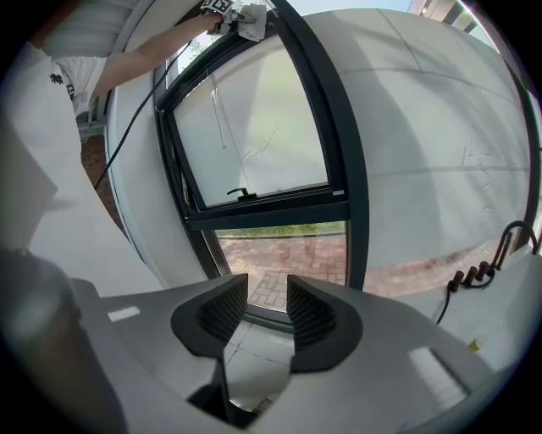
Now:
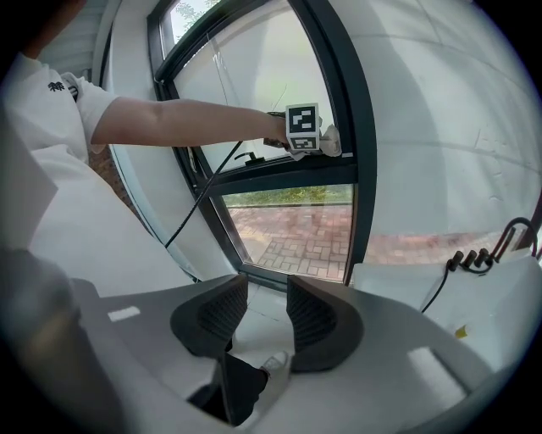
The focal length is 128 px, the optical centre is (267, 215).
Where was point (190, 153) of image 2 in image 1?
[184, 184]
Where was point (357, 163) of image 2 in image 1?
[349, 199]
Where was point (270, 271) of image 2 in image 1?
[263, 309]
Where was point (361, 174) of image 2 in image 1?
[353, 209]
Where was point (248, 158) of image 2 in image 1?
[241, 193]
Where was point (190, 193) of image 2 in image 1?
[182, 225]
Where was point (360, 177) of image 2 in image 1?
[352, 212]
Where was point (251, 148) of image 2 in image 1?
[244, 184]
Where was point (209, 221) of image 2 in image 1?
[199, 255]
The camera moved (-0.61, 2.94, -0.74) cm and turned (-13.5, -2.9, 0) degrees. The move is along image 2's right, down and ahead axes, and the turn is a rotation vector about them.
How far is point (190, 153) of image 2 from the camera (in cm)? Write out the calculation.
Same point in image 1: (184, 184)
Lens distortion: too large to triangulate
Estimated depth: about 66.3 cm
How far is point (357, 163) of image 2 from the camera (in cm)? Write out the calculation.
Same point in image 1: (349, 199)
Lens distortion: too large to triangulate
Estimated depth: about 30.5 cm
